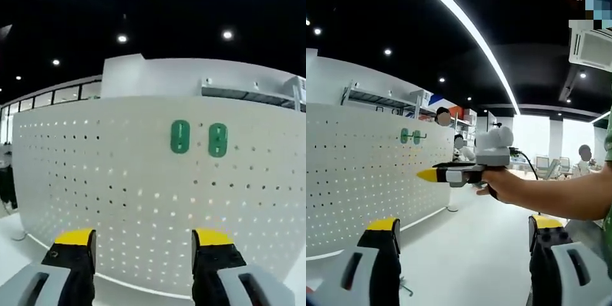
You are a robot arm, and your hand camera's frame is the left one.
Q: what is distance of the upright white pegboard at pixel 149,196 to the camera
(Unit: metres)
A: The camera is 0.234 metres from the upright white pegboard at pixel 149,196.
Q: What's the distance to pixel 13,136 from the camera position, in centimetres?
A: 32.8 centimetres.
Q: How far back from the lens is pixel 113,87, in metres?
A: It's 2.631 metres away.
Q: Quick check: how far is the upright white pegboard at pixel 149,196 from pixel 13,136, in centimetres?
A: roughly 40.7 centimetres
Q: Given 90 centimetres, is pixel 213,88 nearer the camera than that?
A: No
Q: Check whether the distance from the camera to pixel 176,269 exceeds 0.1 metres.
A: Yes
